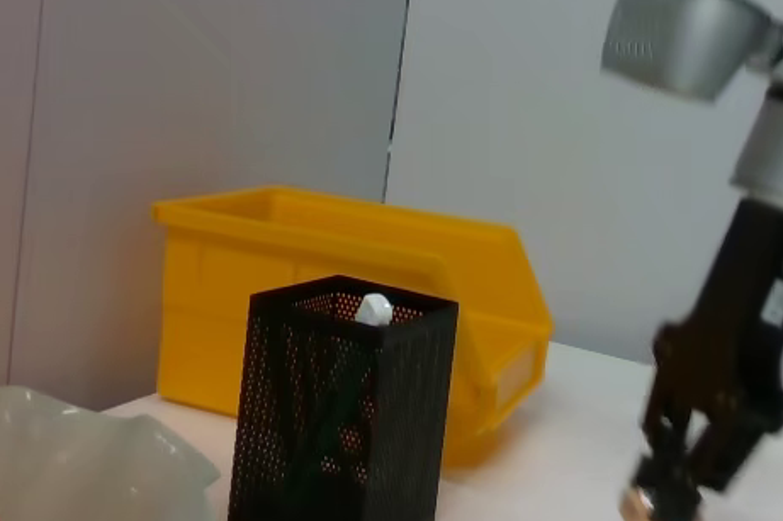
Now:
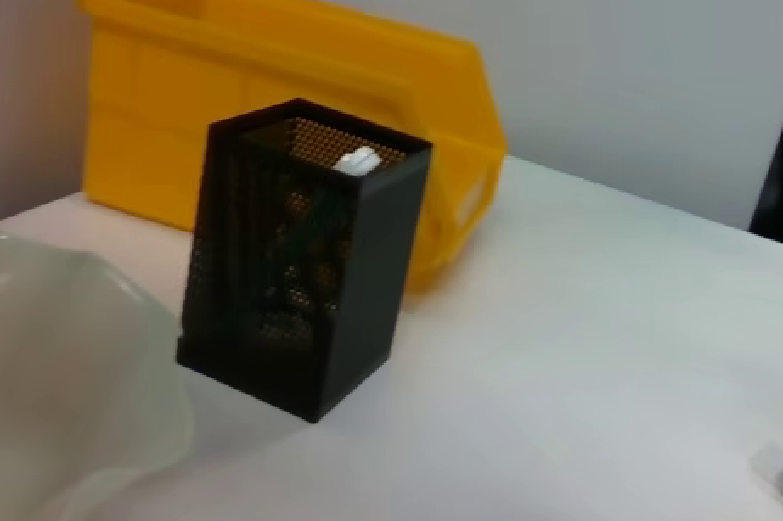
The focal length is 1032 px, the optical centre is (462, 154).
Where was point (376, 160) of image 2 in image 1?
[396, 311]
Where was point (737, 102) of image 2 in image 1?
out of view
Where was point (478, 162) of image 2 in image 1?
[524, 340]
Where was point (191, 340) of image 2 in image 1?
[238, 506]
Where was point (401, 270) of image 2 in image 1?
[436, 430]
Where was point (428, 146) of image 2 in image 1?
[453, 305]
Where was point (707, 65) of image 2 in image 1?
hidden
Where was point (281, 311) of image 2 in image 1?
[318, 468]
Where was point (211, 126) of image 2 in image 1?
[252, 297]
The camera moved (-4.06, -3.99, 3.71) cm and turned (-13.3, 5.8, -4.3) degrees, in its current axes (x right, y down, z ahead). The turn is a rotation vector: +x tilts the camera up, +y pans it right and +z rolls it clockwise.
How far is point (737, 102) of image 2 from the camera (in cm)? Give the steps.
Match in image 1: out of view, so can't triangulate
Depth ≈ 83.5 cm
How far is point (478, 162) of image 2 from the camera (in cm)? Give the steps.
Match in image 1: (524, 340)
Lens distortion: small
Corrected for the turn = (524, 340) rotated by (13.3, -5.8, 4.3) degrees = (414, 99)
Disparity in x = 414 - 478 = -64 px
Pixels from centre = 414 - 462 = -48 px
Depth = (focal length × move right - pixels from centre × move ahead) / disparity = (1032 × (-4.06) - (-48) × 3.71) / (-64) = (-4189.92 - (-178.08)) / (-64) = -4011.84 / (-64) = 62.7 cm
